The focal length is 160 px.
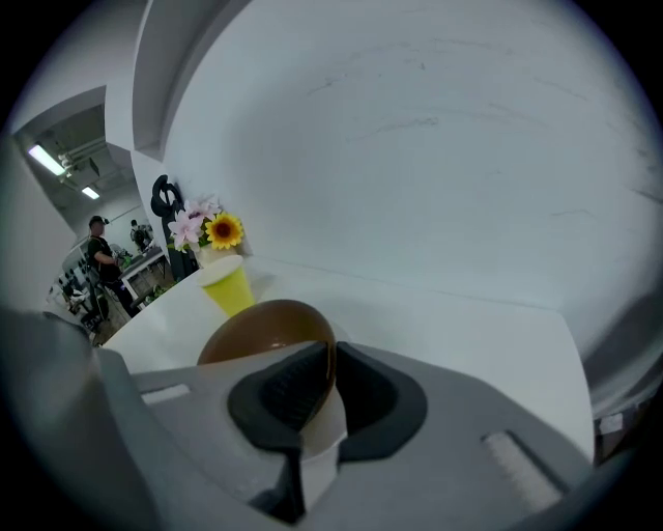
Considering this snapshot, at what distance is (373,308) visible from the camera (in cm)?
18.5

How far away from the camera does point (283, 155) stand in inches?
7.80

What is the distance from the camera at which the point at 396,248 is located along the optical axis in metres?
0.189

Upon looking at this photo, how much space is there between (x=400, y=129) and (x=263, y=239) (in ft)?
1.043

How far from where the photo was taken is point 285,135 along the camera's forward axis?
0.179m

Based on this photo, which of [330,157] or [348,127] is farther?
[330,157]

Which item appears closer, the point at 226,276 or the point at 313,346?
the point at 313,346

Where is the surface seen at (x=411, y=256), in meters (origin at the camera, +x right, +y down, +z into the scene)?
(0.097, -0.009, 0.182)

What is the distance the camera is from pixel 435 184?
13.0 centimetres

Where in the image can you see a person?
(101,259)

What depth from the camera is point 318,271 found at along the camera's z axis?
27.7 cm

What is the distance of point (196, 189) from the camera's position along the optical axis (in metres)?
0.417

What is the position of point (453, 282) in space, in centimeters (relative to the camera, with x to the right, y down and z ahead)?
(15.0, 2.3, 16.7)

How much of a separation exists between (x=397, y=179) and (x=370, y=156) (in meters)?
0.039

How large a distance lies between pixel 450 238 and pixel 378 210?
8.7cm

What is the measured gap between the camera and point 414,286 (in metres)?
0.197

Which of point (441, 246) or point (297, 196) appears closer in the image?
point (441, 246)

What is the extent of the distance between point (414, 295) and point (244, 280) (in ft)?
0.763
